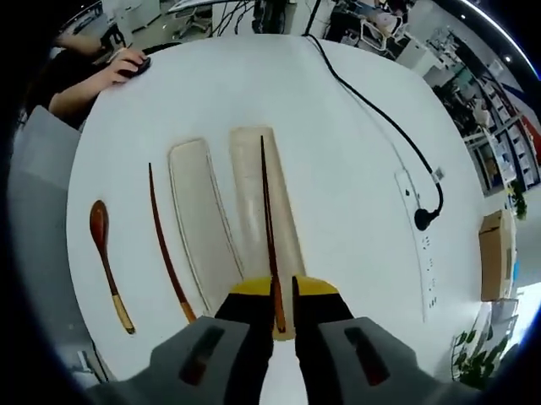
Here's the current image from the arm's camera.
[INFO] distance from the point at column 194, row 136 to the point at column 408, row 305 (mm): 404
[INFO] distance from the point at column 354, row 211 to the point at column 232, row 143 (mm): 176
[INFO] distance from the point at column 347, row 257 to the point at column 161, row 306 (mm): 228
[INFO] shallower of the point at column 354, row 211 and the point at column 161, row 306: point at column 161, row 306
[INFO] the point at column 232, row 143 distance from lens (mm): 212
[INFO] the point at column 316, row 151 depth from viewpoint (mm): 231
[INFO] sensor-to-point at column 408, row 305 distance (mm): 187
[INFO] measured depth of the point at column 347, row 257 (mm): 195
